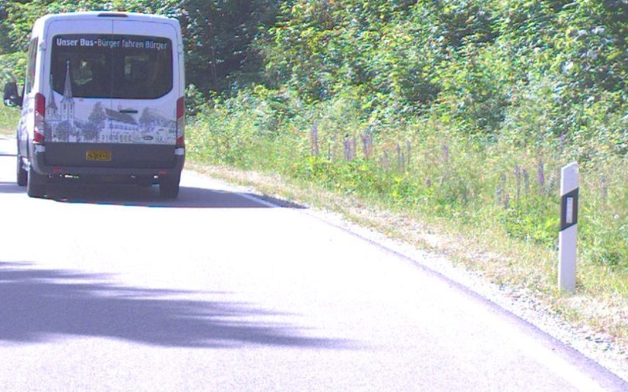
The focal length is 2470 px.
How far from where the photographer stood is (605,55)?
35490 mm

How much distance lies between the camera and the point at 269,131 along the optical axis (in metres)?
48.1

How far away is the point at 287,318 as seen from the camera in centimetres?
1662

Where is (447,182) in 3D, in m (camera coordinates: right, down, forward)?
(1.86, -0.18, 34.40)

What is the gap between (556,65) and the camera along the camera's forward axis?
3953cm

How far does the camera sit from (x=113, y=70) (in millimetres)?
31234

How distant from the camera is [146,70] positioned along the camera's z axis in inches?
1231

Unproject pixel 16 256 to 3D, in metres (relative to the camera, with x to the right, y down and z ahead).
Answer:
(-2.66, 0.54, 22.22)

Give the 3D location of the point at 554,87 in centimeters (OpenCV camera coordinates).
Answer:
(372, -167, 3811)

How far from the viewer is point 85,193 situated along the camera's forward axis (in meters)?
33.4

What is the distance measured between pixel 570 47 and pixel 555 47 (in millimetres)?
571

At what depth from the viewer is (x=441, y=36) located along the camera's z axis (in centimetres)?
4694

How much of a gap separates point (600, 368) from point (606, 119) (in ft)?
70.9

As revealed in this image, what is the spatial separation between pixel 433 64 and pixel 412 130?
6.27 ft

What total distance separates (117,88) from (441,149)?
257 inches

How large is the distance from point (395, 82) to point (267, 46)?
1387cm

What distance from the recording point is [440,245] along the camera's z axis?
23.7 meters
